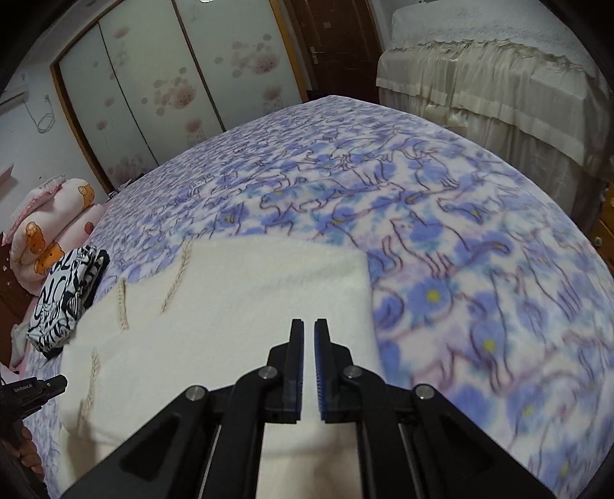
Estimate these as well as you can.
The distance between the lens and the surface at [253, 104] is 157 cm.
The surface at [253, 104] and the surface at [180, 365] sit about 199 cm from each other.
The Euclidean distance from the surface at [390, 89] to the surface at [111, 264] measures 180 cm.
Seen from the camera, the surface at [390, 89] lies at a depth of 122 cm.
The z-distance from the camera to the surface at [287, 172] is 46 cm.
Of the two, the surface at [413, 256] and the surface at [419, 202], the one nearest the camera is the surface at [413, 256].
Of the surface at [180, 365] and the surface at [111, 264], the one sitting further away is the surface at [111, 264].
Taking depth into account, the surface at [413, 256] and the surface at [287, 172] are 33 cm apart.
